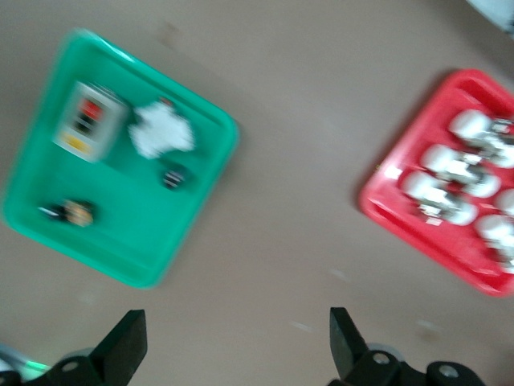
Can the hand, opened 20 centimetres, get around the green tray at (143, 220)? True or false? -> False
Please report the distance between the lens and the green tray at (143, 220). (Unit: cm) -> 52.7 centimetres
